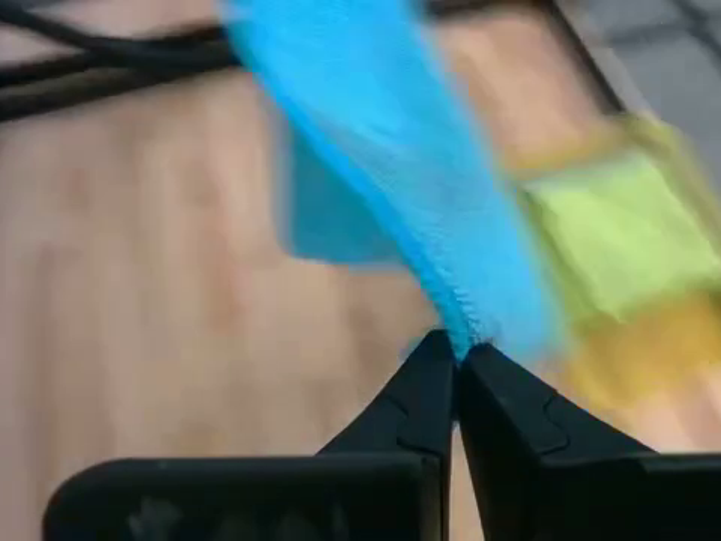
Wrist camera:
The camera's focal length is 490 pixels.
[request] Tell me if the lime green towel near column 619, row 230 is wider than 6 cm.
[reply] yes
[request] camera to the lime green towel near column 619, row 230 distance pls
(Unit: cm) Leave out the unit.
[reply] 46
